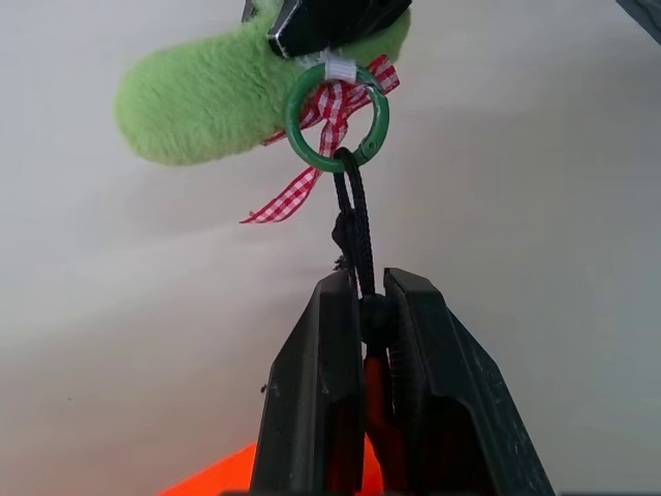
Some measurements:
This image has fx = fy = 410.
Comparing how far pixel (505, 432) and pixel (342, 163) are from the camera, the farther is pixel (342, 163).
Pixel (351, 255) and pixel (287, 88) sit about 5cm from each other.
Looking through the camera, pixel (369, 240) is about 10cm away.
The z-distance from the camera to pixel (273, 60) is 10cm.
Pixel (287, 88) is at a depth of 11cm.
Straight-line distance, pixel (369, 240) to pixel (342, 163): 2cm.
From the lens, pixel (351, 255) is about 10cm away.
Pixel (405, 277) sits 9cm from the camera.
